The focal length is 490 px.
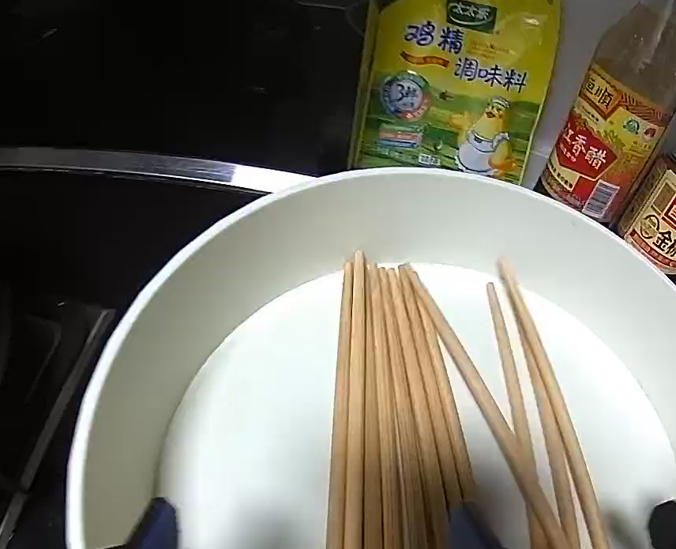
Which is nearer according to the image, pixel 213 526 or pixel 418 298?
pixel 213 526

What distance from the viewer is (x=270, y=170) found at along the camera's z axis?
1.126 feet

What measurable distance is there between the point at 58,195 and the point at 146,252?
0.113 metres

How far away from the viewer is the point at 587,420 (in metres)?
0.216

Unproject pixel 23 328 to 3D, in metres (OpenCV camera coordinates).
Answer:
(-0.183, 0.022, 0.239)

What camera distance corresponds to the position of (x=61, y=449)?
7.81 inches

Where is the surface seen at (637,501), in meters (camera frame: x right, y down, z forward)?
(0.153, 0.103, 0.189)

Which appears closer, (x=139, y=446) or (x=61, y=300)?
(x=139, y=446)

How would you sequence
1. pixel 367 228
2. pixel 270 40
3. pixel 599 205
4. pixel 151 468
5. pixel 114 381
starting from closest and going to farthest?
pixel 114 381, pixel 151 468, pixel 367 228, pixel 270 40, pixel 599 205

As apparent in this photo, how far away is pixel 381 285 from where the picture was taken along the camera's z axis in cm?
25.0

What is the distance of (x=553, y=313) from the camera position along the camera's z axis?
0.259 m

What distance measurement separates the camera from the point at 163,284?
171mm

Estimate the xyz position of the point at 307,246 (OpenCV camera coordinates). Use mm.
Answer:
(-15, -14, 235)

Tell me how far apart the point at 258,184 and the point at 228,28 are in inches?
4.59

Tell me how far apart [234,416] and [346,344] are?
0.202 ft

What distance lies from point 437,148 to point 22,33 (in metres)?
0.330

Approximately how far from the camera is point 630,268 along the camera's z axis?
225 millimetres

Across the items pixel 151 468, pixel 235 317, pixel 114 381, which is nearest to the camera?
pixel 114 381

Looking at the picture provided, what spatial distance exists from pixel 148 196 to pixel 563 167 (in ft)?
0.958

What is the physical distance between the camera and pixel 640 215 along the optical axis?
30.9cm

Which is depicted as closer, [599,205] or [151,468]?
[151,468]

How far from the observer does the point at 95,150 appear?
1.168 feet

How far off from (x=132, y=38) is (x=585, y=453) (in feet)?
1.205
